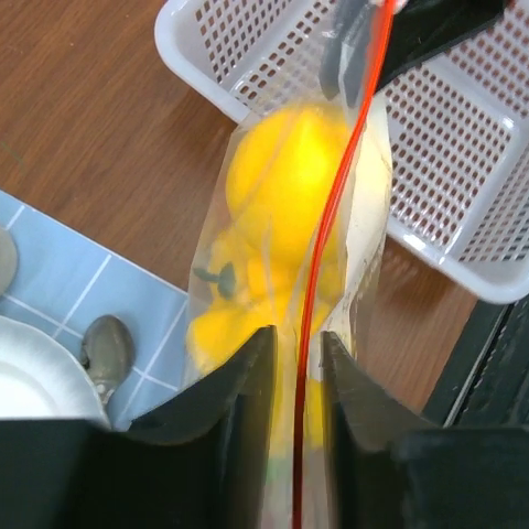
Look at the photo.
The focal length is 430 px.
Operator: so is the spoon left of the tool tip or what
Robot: yes
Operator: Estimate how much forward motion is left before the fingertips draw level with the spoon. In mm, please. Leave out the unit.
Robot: 93
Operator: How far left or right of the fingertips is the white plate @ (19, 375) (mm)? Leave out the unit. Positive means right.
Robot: -220
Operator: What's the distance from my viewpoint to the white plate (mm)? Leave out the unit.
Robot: 321
